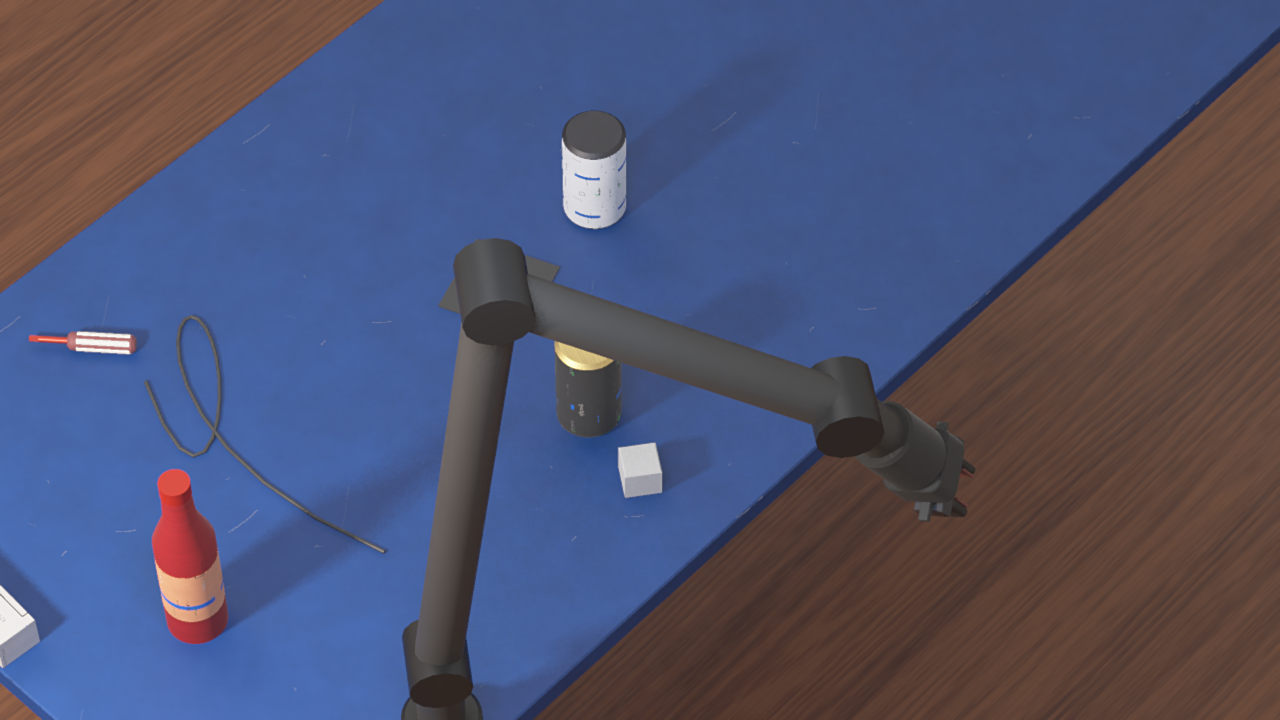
The can near (586, 391) — depth (meters)? Roughly is fine.
3.6 m
Pixel (464, 567) — depth (meters)? Roughly is fine.
3.2 m
The cube near (640, 470) — depth (meters)? Roughly is fine.
3.6 m
The screwdriver near (93, 342) — depth (meters)? Roughly is fine.
3.7 m
